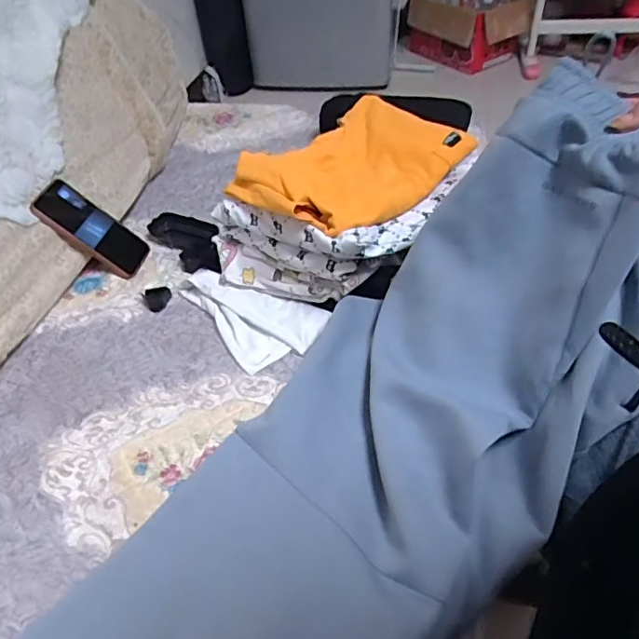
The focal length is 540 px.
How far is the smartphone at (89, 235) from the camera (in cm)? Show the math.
Opposite edges: (40, 193), (141, 267)
Physical size parallel to the image plane ~ 17.6 cm
Apparent size = sqrt((141 - 40)**2 + (267 - 193)**2) = 125 px
Depth = focal length * physical size / apparent size = 540 * 17.6 / 125 = 76.0 cm
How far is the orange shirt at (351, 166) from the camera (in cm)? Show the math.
Opposite edges: (226, 193), (477, 142)
Physical size parallel to the image plane ~ 32.5 cm
Apparent size = sqrt((477 - 226)**2 + (193 - 142)**2) = 256 px
Depth = focal length * physical size / apparent size = 540 * 32.5 / 256 = 68.6 cm
